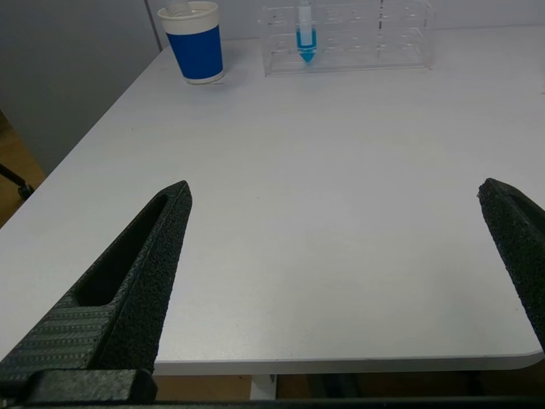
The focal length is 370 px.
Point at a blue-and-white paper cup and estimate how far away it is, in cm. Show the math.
Position in the image: (192, 30)
Edges: (173, 48), (219, 37)
Span in the image = √((219 − 173)² + (48 − 37)²) = 47 px
True span ≈ 6.4 cm
Distance from the camera = focal length × true span / span in the image = 370 × 6.4 / 47 = 50.4 cm
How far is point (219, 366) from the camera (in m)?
0.221
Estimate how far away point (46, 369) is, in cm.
6.2
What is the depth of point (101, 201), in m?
0.333
